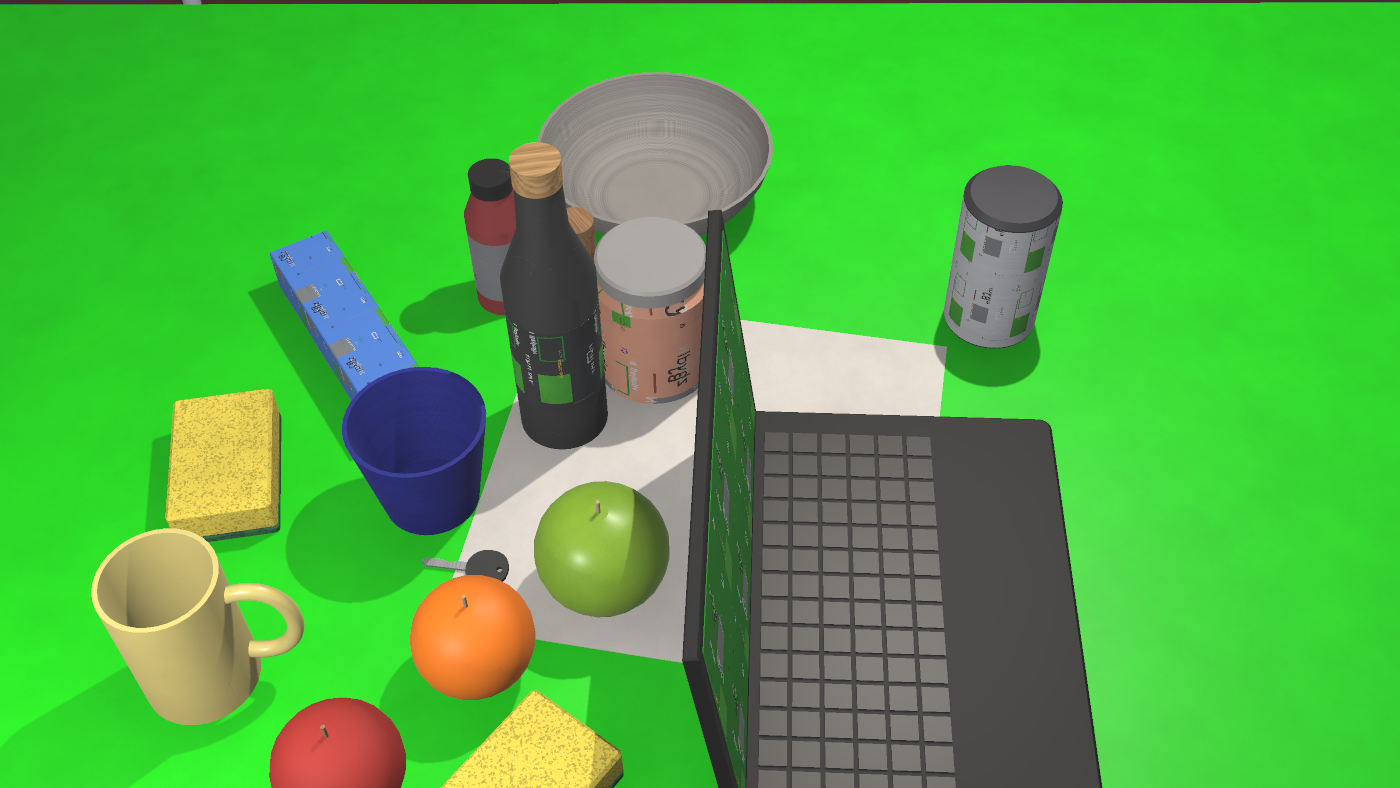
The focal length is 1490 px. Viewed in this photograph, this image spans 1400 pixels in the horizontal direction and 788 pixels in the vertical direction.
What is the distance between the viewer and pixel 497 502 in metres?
0.987

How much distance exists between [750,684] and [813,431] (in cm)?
19.8

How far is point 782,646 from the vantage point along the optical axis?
35.43 inches

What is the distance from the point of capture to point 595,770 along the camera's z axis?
2.731ft

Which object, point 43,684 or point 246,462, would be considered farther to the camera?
point 246,462

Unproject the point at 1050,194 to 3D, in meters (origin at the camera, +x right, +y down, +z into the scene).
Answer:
(0.235, -0.134, 1.000)

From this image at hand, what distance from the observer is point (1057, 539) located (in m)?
0.951

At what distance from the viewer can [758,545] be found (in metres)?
0.949

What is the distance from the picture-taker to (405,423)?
982 mm

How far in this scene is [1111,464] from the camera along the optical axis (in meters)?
1.006

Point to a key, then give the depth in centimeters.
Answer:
(476,564), 95.2 centimeters

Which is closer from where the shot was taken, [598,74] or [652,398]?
[652,398]

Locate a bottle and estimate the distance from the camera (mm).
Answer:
(552, 309), 912 mm

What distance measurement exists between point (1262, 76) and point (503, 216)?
2.230ft

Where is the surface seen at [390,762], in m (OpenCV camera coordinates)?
(-0.168, 0.200, 0.812)

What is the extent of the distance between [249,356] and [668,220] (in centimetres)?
32.4

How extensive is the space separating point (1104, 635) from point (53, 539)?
0.673 metres

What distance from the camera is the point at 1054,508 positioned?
967 mm
